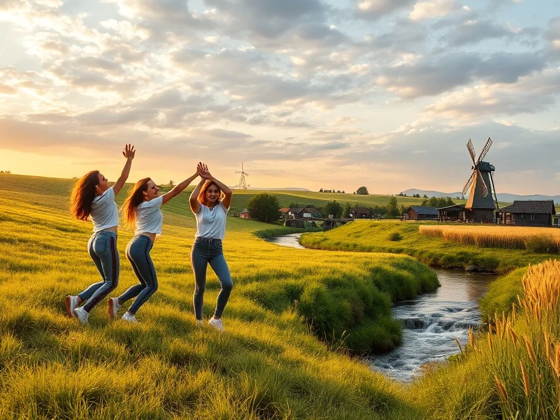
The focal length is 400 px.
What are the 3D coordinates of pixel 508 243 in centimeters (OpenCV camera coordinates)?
(2064, 304, 3594)

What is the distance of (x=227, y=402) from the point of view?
423 centimetres

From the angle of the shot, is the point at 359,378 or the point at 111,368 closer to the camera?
the point at 111,368

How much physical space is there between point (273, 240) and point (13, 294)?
58.2m

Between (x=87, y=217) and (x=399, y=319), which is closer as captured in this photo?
(x=87, y=217)

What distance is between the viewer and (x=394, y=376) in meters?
9.43

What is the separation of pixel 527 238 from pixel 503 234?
7.02 feet

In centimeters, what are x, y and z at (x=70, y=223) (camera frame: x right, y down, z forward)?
(-1346, 89, 2572)

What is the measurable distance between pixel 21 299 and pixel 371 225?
59.1 meters

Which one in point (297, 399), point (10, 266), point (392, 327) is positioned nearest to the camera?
point (297, 399)

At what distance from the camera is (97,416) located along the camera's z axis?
376 centimetres

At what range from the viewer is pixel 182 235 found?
3812cm

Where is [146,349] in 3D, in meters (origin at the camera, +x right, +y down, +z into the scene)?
(-1.88, 1.97, 5.66)

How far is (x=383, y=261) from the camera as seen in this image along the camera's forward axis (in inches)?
897

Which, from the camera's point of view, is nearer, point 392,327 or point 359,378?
point 359,378

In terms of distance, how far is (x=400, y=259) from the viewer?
24407mm

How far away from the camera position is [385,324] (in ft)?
42.4

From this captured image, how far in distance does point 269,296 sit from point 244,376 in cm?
671

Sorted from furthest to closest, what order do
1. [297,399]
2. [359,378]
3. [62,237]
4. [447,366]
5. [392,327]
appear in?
[62,237] > [392,327] > [447,366] > [359,378] > [297,399]

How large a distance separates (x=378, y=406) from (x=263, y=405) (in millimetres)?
2021

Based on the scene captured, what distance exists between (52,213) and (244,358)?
34.7m

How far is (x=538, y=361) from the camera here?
491 cm

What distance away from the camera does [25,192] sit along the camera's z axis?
59.1m
